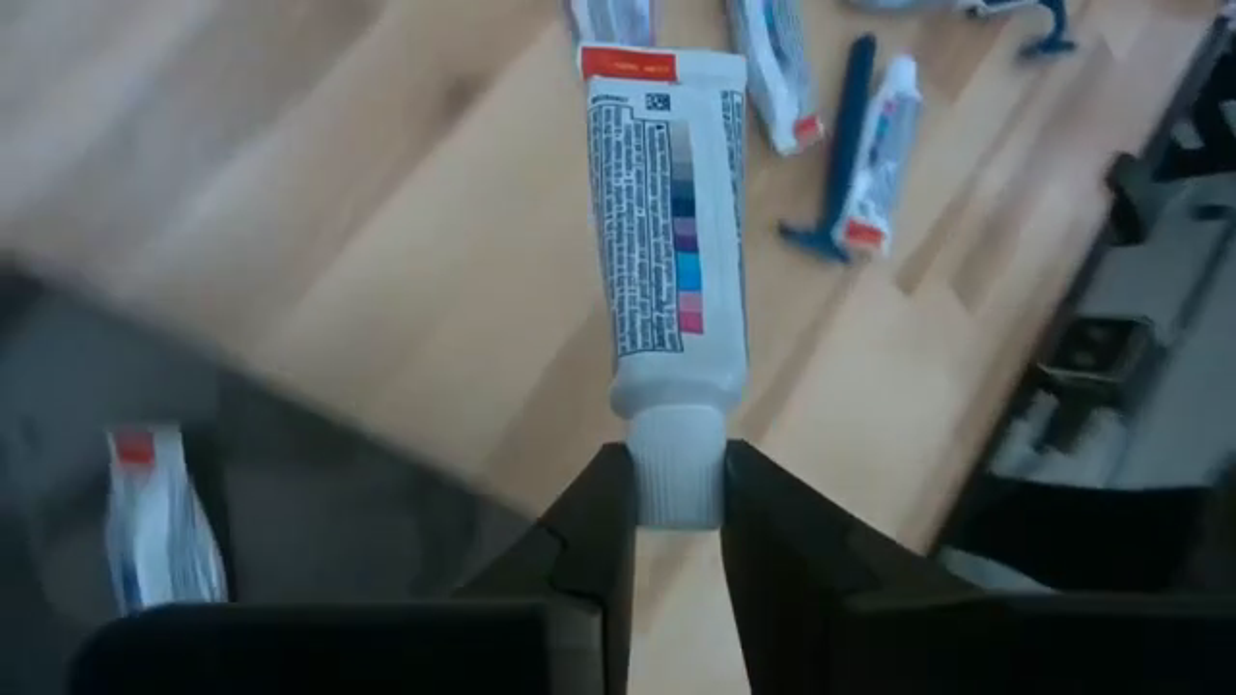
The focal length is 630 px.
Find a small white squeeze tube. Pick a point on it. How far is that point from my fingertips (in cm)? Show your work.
Where the fingertips would meet: at (680, 462), depth ≈ 11.0 cm
Small white squeeze tube: at (667, 232), depth ≈ 13.2 cm
Ahead = object depth - fingertip depth = 13.2 - 11.0 = 2.2 cm
Right of the fingertips ≈ -0.1 cm
Down from the fingertips ≈ -4.4 cm
Total distance = √(ahead² + right² + down²) = √(2.2² + (-0.1)² + (-4.4)²) = 4.9 cm
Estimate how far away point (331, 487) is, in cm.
22.8
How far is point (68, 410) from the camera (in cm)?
19.6
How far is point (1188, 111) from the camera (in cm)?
45.5
